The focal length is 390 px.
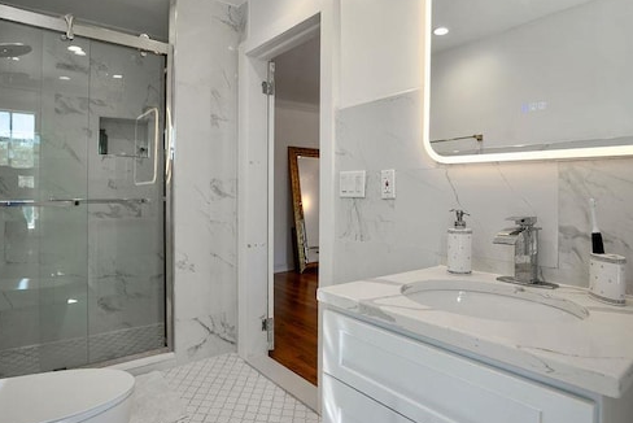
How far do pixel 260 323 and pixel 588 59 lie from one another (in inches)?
84.1

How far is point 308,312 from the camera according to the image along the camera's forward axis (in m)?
3.36

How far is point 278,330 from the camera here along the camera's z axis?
2946mm

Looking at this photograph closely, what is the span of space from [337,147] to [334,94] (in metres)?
0.24

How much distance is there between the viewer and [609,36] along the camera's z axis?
955 mm

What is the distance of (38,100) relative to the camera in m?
2.29

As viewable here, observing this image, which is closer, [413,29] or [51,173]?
[413,29]

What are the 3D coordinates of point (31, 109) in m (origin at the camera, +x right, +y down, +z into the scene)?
(-1.70, -0.61, 2.27)

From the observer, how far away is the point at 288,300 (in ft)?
12.3

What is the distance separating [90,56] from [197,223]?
1.24 m

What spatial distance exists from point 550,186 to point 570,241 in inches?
6.2

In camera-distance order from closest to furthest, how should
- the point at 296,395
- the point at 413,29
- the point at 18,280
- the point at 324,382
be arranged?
the point at 324,382 < the point at 413,29 < the point at 296,395 < the point at 18,280

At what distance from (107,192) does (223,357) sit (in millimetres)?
1310

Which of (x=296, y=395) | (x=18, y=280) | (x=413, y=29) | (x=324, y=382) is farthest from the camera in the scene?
(x=18, y=280)

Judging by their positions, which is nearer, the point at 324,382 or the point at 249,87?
the point at 324,382

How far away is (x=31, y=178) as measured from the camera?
7.55ft

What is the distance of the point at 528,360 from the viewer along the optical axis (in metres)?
0.62

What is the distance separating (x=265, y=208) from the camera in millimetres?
2454

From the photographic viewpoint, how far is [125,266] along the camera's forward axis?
2.61m

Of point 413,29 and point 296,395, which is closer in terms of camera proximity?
point 413,29

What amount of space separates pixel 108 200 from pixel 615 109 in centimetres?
264

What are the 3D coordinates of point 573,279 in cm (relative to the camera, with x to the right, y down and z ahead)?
(68, 18, 103)

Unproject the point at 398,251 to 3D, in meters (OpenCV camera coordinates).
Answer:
(0.32, 0.15, 1.49)
